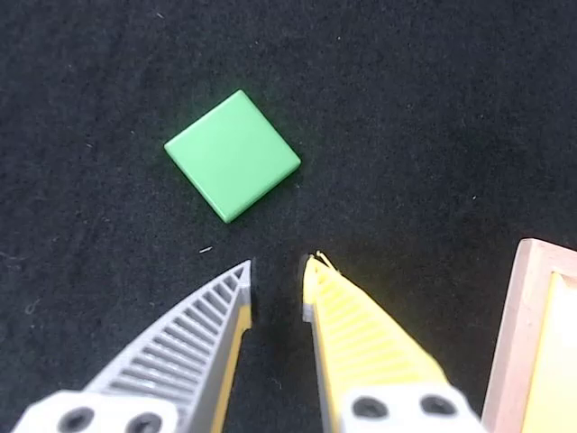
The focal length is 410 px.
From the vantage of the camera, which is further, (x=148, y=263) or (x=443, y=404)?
(x=148, y=263)

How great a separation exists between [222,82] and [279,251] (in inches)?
2.65

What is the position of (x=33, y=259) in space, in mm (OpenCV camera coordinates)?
(-84, 17, 142)

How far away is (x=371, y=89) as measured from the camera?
16.1cm

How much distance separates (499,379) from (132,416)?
13.2 centimetres

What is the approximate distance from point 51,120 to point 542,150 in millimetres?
187

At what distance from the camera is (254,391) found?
143 mm

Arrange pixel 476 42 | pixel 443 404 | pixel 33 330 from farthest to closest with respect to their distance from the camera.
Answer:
pixel 476 42, pixel 33 330, pixel 443 404

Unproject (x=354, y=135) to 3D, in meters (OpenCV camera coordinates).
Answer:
(0.029, -0.029, 0.158)

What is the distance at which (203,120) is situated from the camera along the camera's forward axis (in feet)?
0.479

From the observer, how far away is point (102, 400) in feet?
0.241

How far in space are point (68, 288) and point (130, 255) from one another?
0.076 ft

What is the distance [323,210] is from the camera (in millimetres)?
153

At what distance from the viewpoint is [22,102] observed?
148 mm

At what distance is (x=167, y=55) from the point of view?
155mm

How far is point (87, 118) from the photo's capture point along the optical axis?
0.150 metres

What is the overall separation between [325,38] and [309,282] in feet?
0.319

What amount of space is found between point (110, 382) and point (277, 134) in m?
0.096

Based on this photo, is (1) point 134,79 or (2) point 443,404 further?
(1) point 134,79

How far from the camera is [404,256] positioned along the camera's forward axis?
0.153 metres

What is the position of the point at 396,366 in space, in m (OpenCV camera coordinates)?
(0.025, 0.033, 0.088)

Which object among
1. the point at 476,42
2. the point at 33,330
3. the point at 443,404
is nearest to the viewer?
the point at 443,404
